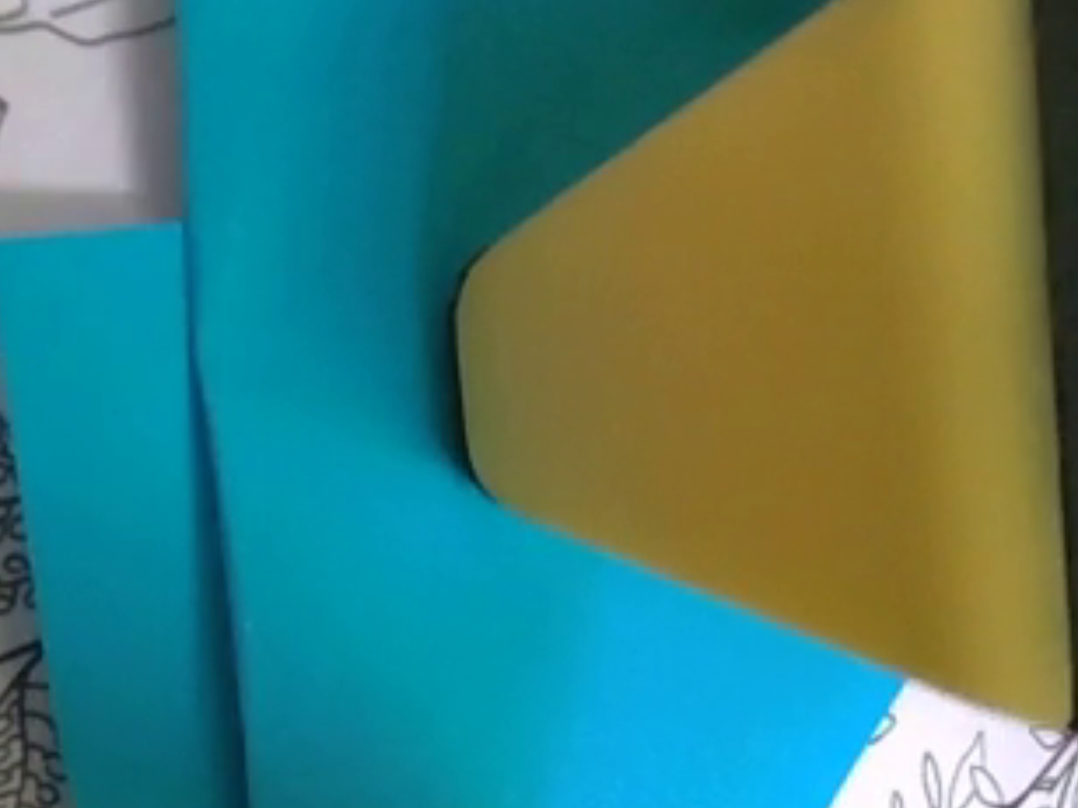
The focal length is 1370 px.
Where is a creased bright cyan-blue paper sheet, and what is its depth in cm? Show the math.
Position in the image: (113, 473)
Edges: (53, 684), (233, 662)
Apparent size = √((233 − 53)² + (684 − 662)²) = 181 px
Physical size ≈ 1.1 cm
Distance from the camera = focal length × physical size / apparent size = 1370 × 1.1 / 181 = 8.3 cm
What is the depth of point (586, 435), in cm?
7.7
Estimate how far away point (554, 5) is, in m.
0.090
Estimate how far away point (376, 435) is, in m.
0.084
